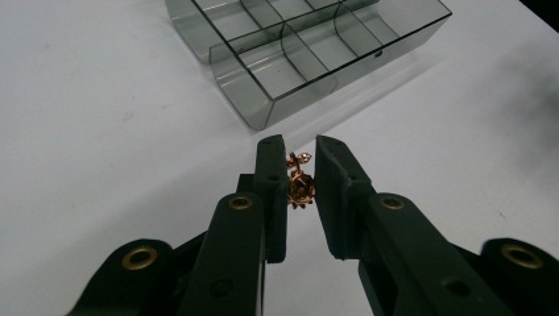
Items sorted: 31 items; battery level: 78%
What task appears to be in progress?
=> The gripper appears to be picking up a small metallic trinket, possibly to place it in the divided box.
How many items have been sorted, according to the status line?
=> According to the status line, 31 items have been sorted.
At what distance from the camera does the point at [33, 170] appear? Answer in a sentence.
=> The camera is separated from the point at [33, 170] by 6 inches.
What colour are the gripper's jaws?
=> The gripper's jaws are black.
Along the viewing direction, how far away is the point at [392, 49]? Answer in a sentence.
=> Measured from the camera, the point at [392, 49] is 8 inches away.
Is it the case that the point at [71, 142] lies farther from the camera than the point at [108, 32]? Reply YES or NO.
=> NO
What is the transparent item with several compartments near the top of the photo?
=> It is a divided plastic storage box.
What is the depth value of the small gold rose-shaped trinket at [299, 186]? Answer in a sentence.
=> The camera sees the small gold rose-shaped trinket at [299, 186] at a depth of 4 inches.
